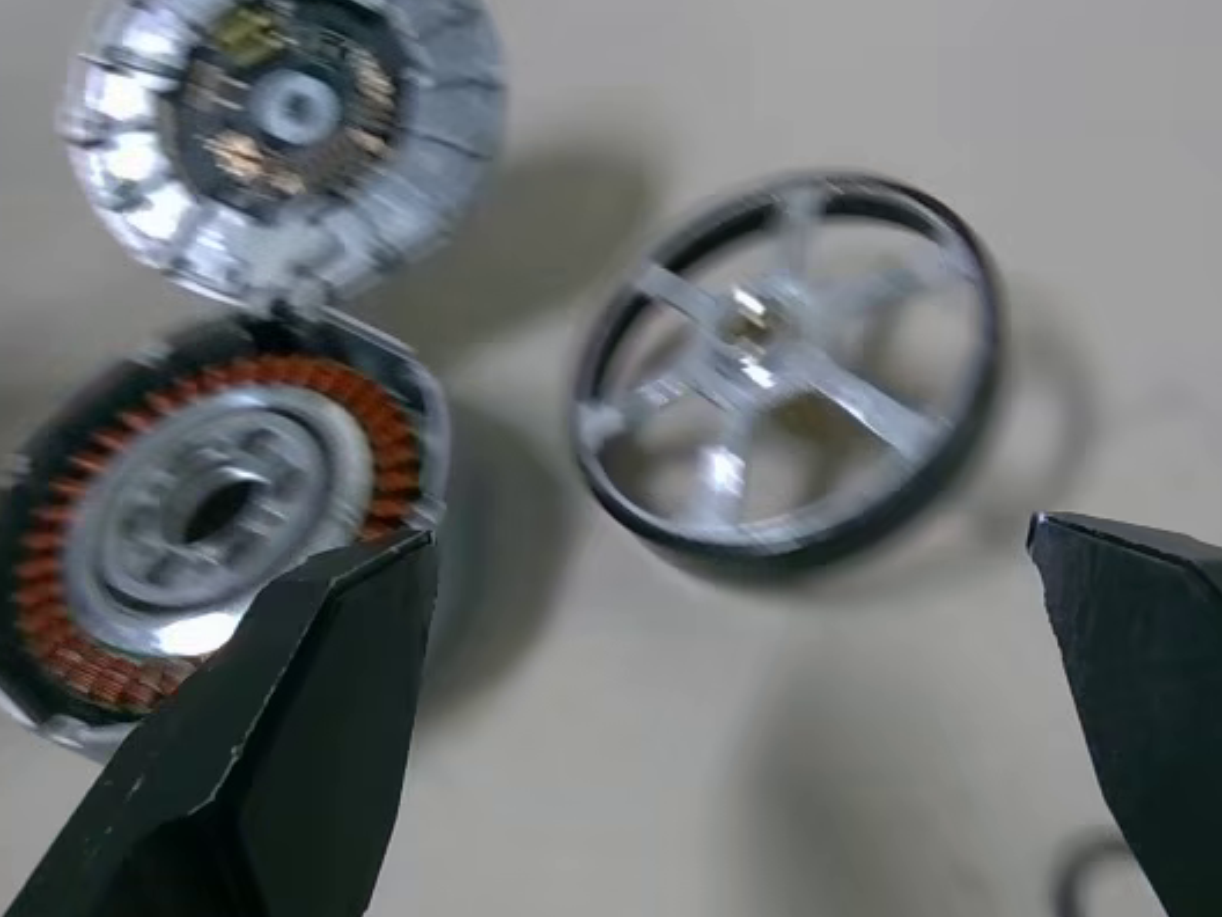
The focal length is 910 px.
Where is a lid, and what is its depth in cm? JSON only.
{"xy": [283, 107], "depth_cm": 20.4}
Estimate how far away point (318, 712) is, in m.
0.069
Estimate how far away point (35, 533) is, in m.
0.176
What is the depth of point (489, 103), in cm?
20.7
